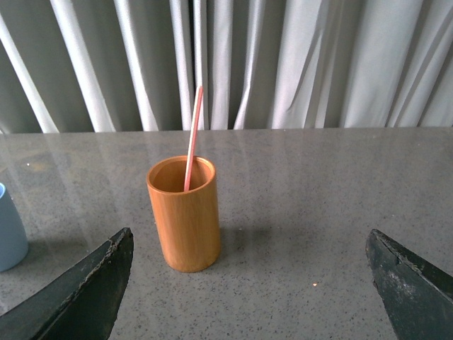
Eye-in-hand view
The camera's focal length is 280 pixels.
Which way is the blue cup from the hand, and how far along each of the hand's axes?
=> Approximately 28.8 centimeters to the left, 18.6 centimeters down and 19.7 centimeters forward.
